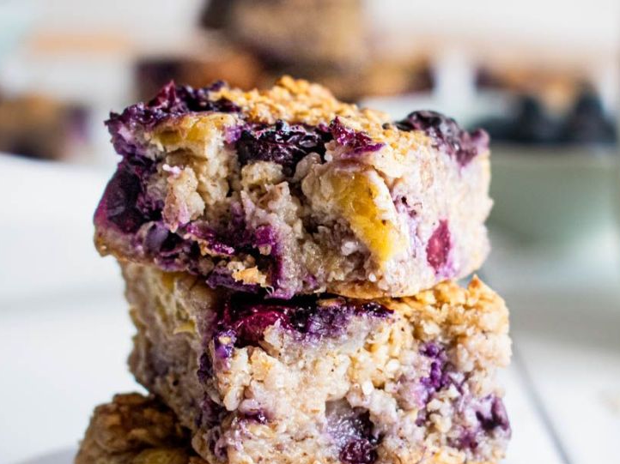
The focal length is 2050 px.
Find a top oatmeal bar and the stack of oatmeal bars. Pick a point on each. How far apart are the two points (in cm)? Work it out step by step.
Top oatmeal bar: pixel (295, 191), depth ≈ 37.3 cm
Stack of oatmeal bars: pixel (294, 358), depth ≈ 37.8 cm
Difference across the image ≈ 3.0 cm
Depth difference = 37.8 - 37.3 = 0.5 cm
Total distance = √(difference across the image² + depth difference²) = √(3.0² + 0.5²) = 3.0 cm
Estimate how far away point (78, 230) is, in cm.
63.3
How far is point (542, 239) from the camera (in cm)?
74.0
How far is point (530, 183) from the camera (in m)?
0.700
